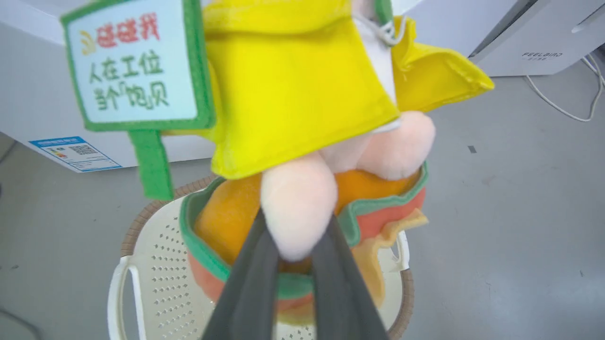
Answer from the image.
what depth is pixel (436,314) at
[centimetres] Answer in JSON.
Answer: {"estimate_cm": 38.5}
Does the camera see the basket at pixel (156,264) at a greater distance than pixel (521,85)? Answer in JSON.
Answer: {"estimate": false}
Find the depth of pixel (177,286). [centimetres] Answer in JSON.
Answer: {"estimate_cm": 32.2}
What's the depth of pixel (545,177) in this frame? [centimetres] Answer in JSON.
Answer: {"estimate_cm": 53.4}
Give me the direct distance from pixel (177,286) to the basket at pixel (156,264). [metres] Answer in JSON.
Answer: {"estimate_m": 0.057}
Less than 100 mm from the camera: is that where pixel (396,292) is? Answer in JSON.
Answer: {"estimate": false}
